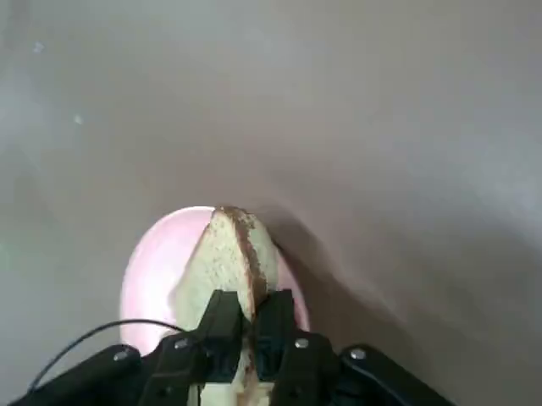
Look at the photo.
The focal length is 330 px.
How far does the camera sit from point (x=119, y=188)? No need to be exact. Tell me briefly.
It's about 38 centimetres away.
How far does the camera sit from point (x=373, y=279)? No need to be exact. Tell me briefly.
It's about 23 centimetres away.
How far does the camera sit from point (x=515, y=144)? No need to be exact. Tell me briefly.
It's about 19 centimetres away.
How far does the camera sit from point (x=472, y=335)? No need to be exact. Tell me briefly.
It's about 19 centimetres away.
